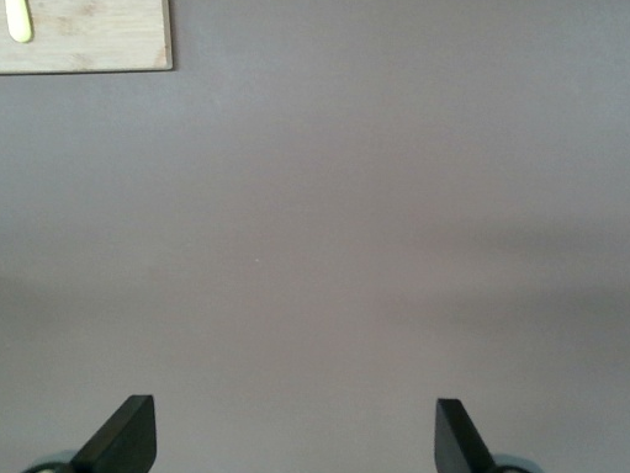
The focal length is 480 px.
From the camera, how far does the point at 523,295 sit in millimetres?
551

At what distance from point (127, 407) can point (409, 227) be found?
1.460 feet

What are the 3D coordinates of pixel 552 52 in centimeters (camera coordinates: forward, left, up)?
(48.8, -25.0, 19.4)

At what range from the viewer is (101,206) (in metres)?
0.583

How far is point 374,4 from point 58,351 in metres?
0.580

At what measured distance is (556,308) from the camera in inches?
21.66

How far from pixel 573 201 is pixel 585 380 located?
0.732 feet

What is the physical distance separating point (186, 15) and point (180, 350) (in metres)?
0.400

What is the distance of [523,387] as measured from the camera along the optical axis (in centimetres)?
57.7

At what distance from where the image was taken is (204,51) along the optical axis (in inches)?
20.79

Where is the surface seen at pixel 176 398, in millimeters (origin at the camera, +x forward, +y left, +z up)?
(634, 182, -214)

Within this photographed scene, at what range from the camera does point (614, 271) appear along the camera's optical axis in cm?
53.3

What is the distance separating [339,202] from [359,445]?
0.321 m

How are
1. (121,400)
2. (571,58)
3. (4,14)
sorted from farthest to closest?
1. (121,400)
2. (4,14)
3. (571,58)

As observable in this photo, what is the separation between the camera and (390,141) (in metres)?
0.528

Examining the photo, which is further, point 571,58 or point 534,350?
point 534,350

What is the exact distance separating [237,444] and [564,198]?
51.2 centimetres

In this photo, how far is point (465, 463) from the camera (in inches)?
4.47

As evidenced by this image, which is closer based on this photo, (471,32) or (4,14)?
(471,32)

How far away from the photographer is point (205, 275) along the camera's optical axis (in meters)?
0.589

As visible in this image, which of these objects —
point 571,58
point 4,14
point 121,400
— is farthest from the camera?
point 121,400

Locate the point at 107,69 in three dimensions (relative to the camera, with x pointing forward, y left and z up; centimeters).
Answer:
(53.2, 22.9, 18.5)

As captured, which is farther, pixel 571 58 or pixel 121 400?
pixel 121 400
